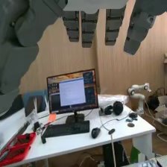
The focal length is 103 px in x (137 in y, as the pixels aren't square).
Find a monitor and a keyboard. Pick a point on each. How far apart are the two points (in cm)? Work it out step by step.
Monitor: at (73, 92), depth ≈ 109.6 cm
Keyboard: at (66, 128), depth ≈ 96.1 cm
Difference across the image ≈ 25.0 cm
Depth difference = 109.6 - 96.1 = 13.5 cm
Distance = sqrt(difference across the image^2 + depth difference^2) = sqrt(25.0^2 + 13.5^2) = 28.4 cm
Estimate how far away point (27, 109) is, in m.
2.067
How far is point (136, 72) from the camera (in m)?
2.666
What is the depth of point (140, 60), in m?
2.655
